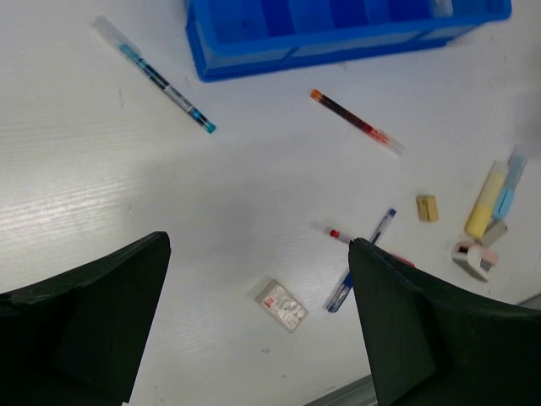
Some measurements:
Q: From where this photo was taken, how far away is point <516, 79>?
A) 489 mm
B) 883 mm
C) 149 mm
D) 270 mm
A: A
Q: From where this photo was taken, how far away is point <288, 335>?
A) 378 mm
B) 206 mm
C) 695 mm
A: A
Q: From where this photo was taken, how far away is point <50, 182>?
A) 292 mm
B) 551 mm
A: A
Q: From where this photo was taken, how far away is point <32, 149>?
A) 286 mm
B) 628 mm
A: A
Q: From where this photo was taken, how far away is point <392, 90>?
A) 829 mm
B) 205 mm
C) 412 mm
D) 1666 mm
A: C
Q: From where this photo was taken, how far away is point <115, 317>?
A) 59 mm
B) 173 mm
C) 101 mm
A: C
Q: how far away is point <237, 138> from the camera in this shot
A) 169 mm
B) 348 mm
A: B
